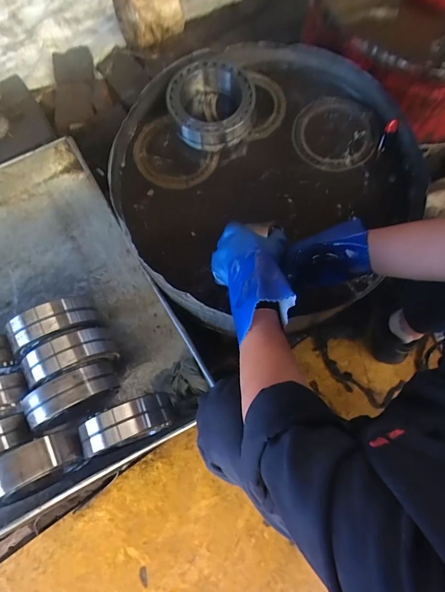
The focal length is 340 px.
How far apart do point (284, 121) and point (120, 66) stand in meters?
0.69

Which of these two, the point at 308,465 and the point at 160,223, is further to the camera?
the point at 160,223

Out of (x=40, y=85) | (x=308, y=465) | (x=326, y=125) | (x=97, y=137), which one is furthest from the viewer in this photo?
(x=40, y=85)

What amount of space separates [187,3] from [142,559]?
1686mm

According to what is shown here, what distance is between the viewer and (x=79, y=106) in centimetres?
107.2

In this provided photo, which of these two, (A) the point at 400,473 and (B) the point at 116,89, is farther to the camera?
(B) the point at 116,89

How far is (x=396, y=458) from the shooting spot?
241 millimetres

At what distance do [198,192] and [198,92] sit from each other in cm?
23.8

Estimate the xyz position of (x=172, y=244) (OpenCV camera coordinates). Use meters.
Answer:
(-0.092, -0.094, 0.631)

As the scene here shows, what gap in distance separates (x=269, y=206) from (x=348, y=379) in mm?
498

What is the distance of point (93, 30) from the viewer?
1.17 metres

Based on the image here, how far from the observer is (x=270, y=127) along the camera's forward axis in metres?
0.70

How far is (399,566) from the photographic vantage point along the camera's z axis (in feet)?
0.56

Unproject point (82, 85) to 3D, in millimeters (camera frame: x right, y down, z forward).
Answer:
(-449, -680, 1107)

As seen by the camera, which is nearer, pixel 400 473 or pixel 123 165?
pixel 400 473

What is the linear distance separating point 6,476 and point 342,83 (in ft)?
3.09

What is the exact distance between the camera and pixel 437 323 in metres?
0.71

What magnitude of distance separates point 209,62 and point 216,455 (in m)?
0.70

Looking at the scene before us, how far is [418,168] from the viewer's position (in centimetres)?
64.5

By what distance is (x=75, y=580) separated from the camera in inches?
29.67

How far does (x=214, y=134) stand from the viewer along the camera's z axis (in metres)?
0.65

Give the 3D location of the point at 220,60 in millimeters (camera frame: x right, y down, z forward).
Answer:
(-3, -461, 673)

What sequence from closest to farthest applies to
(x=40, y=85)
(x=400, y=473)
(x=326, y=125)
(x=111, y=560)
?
(x=400, y=473) → (x=326, y=125) → (x=111, y=560) → (x=40, y=85)
